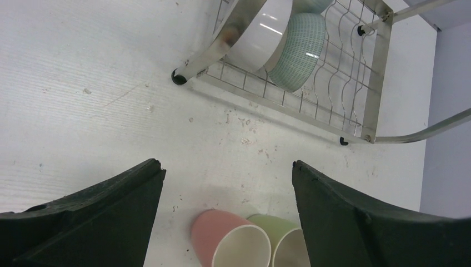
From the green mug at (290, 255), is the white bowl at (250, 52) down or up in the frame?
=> up
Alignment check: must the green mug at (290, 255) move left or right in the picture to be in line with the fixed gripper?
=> left
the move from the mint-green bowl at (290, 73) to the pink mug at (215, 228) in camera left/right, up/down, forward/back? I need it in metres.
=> left: 0.097 meters, down: 0.195 meters and back: 0.019 meters
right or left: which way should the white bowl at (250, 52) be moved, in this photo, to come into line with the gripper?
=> left
